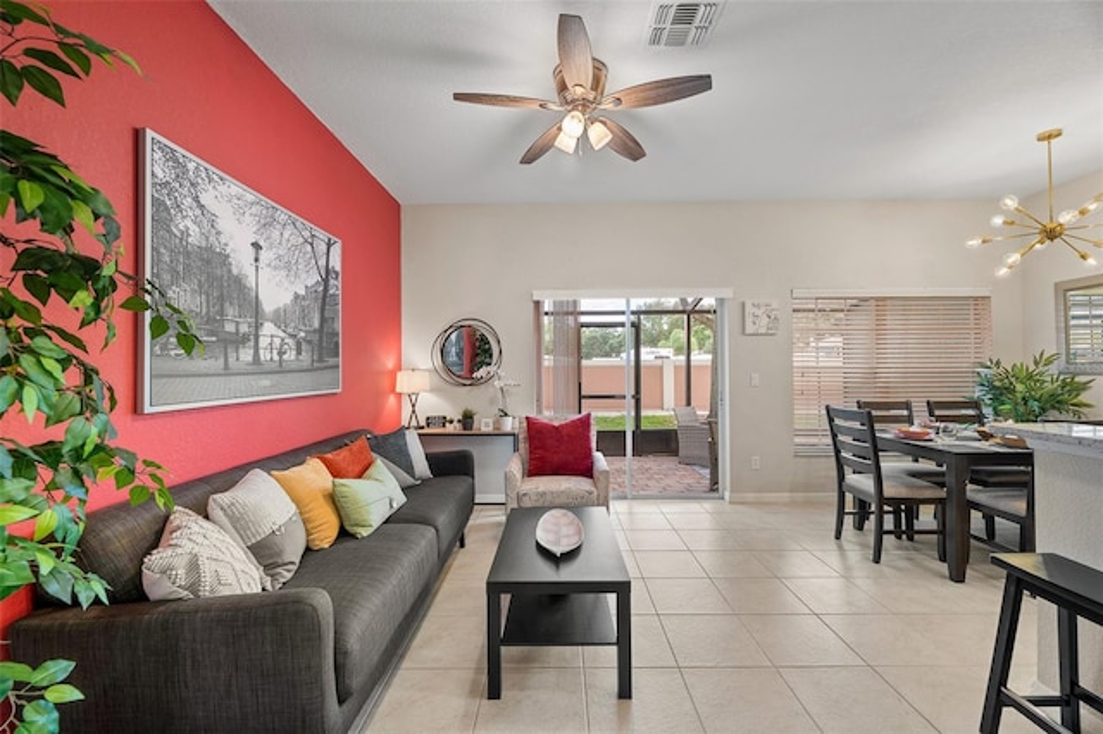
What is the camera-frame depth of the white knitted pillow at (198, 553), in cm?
163.4
